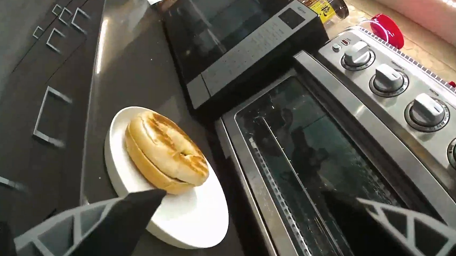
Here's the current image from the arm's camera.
### Width of the bagel at [162, 152] please.
a) 14.5 centimetres b) 9.6 centimetres
b)

### Tell me how far into the scene the bagel at [162, 152] sits, measured from the camera.
a) 25.1 centimetres b) 38.9 centimetres c) 60.3 centimetres d) 16.2 centimetres
a)

### What depth does the camera see the white plate at?
a) 2.9 centimetres b) 26.7 centimetres c) 12.8 centimetres d) 6.1 centimetres
b)

